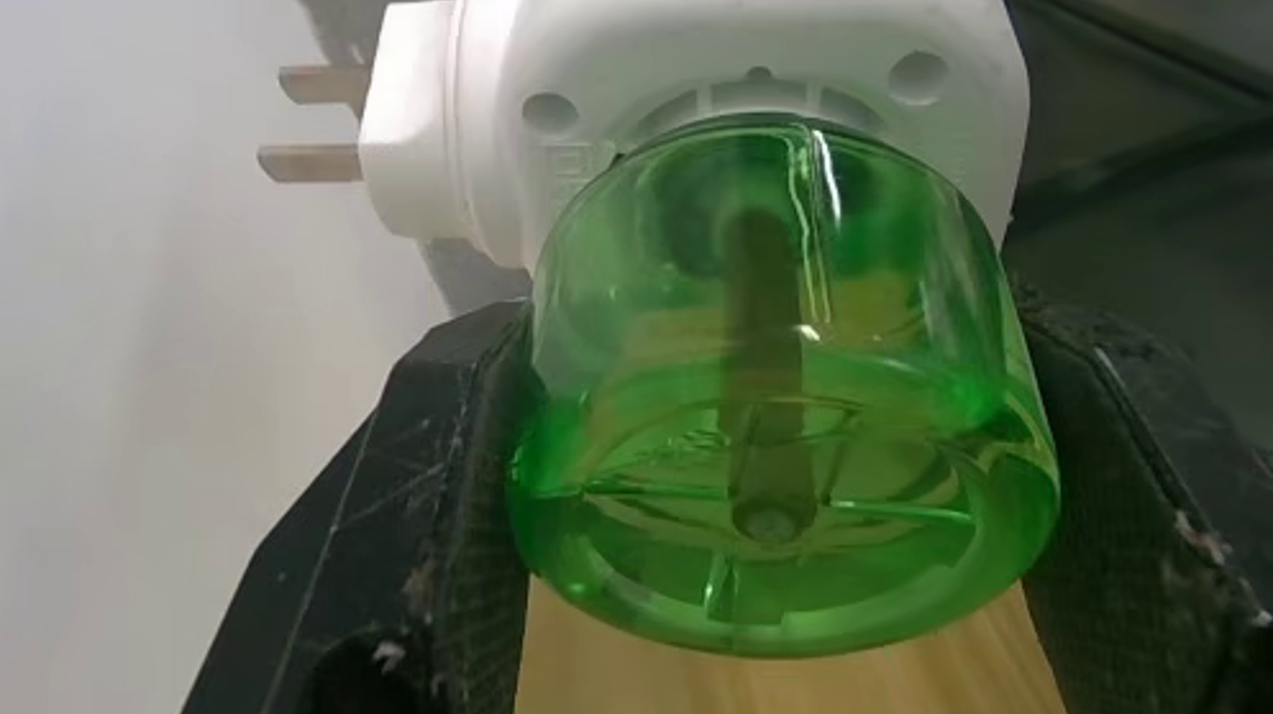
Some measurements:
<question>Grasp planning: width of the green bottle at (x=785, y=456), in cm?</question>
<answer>It's about 4 centimeters across.</answer>
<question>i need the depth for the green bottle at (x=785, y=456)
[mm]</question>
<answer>The camera is 73 millimeters from the green bottle at (x=785, y=456).</answer>
